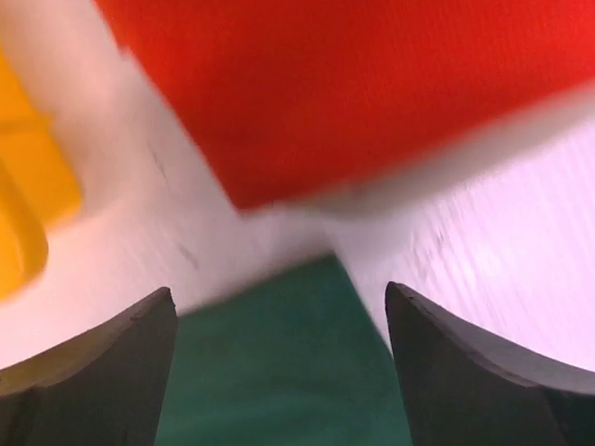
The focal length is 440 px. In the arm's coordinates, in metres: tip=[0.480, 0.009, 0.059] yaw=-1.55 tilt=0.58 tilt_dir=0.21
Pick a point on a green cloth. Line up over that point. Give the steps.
Green cloth: at (272, 416)
Spot straight below the gripper: (293, 255)
Offset right in the picture ≈ -0.011 m
Offset up in the picture ≈ -0.084 m
Picture right, in the arm's axes = (cos(yaw), sin(yaw)) = (cos(-1.55), sin(-1.55)) = (0.021, -1.000)
Picture up, in the arm's axes = (-sin(yaw), cos(yaw)) = (1.000, 0.021)
Move = offset right · picture right + offset up · picture up = -0.011 · (0.021, -1.000) + (-0.084) · (1.000, 0.021) = (-0.084, 0.009) m
Goal = tip + move = (0.480, 0.009) + (-0.084, 0.009) = (0.396, 0.018) m
Length of the move = √((-0.084)² + 0.009²) = 0.084 m
Lined up before moving (within 0.02 m)? 0.084 ≥ 0.02, so no
